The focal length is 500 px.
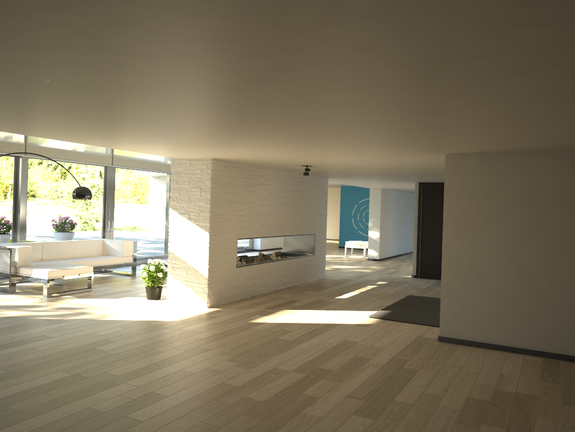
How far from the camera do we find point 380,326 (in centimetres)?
578

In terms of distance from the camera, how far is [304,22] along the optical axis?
5.47 ft

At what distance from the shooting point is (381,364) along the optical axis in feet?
14.2

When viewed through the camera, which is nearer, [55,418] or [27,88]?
[27,88]

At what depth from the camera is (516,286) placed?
191 inches

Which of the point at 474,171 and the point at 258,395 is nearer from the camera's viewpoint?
the point at 258,395

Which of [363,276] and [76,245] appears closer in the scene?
[76,245]

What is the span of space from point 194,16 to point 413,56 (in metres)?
0.88

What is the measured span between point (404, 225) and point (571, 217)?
10906mm

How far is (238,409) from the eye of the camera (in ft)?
10.7

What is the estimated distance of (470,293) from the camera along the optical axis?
5.05 metres

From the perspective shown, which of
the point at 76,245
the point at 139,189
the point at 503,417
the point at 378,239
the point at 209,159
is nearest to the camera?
the point at 503,417

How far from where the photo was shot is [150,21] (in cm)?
170

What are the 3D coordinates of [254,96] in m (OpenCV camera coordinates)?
(-0.19, -0.63, 2.79)

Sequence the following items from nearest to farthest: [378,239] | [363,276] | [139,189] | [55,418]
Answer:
1. [55,418]
2. [363,276]
3. [139,189]
4. [378,239]

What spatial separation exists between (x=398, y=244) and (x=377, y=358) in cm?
1072

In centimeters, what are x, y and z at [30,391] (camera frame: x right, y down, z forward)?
(-180, 127, 348)

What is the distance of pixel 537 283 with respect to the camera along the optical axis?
476cm

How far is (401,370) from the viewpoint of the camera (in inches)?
165

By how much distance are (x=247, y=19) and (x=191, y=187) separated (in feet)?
16.8

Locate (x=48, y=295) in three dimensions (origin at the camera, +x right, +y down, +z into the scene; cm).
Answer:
(-329, 118, 686)

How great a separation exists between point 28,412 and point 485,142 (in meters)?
3.99

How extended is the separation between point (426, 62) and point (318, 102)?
0.92 meters
